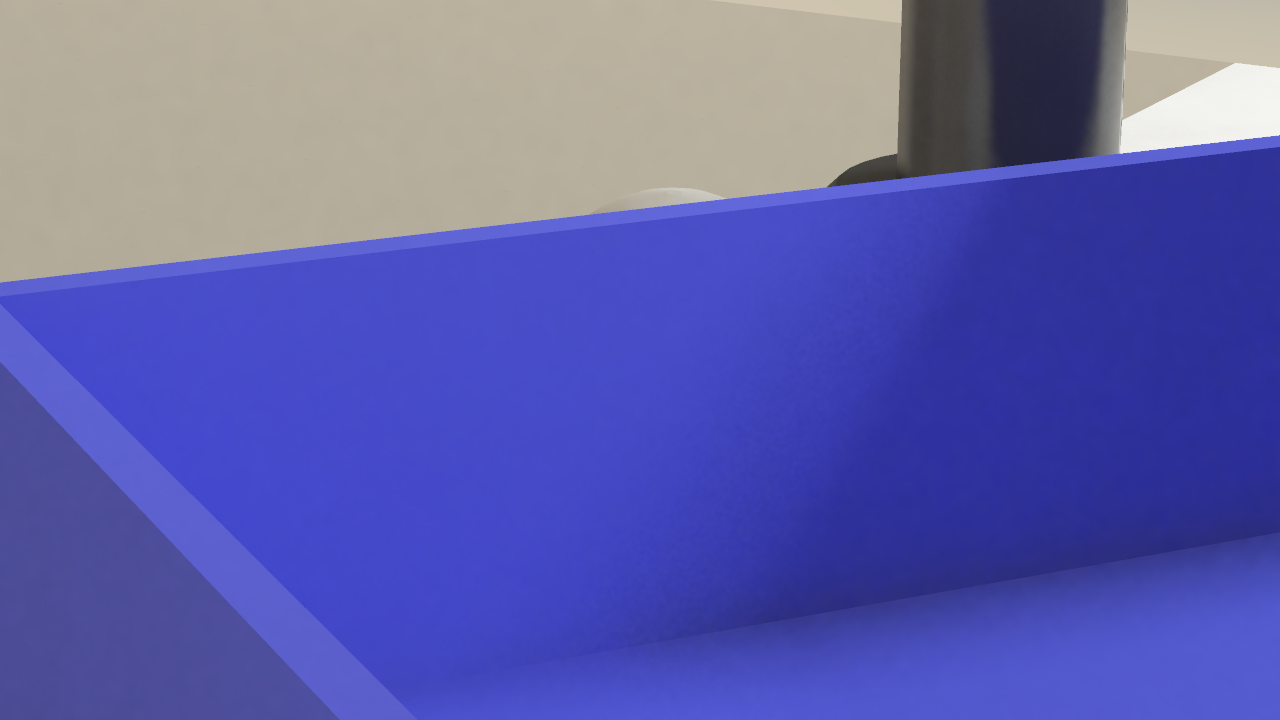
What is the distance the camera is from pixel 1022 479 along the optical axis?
0.558 m

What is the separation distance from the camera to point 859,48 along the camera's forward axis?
5.335m

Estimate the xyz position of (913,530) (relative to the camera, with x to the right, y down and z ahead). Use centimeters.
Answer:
(4.6, 2.9, 55.1)

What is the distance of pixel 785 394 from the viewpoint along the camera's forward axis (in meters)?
0.532

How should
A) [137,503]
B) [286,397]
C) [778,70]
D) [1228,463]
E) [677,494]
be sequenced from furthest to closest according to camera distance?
[778,70], [1228,463], [677,494], [286,397], [137,503]

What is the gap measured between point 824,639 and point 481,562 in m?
0.061

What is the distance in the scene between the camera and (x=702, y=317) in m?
0.521

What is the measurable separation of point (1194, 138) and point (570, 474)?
41.1 cm

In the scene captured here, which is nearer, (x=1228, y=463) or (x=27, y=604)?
(x=27, y=604)

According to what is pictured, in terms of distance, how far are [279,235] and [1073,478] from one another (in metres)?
3.685

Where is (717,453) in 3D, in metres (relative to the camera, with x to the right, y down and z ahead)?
(0.013, 0.015, 0.529)

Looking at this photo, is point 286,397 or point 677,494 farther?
point 677,494

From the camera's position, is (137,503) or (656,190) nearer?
(137,503)

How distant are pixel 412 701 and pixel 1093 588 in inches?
4.90

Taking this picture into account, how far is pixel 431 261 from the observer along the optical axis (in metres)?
0.497

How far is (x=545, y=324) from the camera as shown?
0.509 metres

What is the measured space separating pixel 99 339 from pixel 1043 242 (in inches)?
6.42

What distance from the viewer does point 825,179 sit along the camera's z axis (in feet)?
14.771

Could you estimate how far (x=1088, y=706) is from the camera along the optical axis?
510 millimetres

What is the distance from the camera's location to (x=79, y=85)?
503.2 cm

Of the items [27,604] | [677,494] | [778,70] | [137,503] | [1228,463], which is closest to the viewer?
[137,503]

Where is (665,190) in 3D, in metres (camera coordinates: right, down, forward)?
(0.005, -0.032, 0.605)

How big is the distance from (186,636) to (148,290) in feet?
0.378
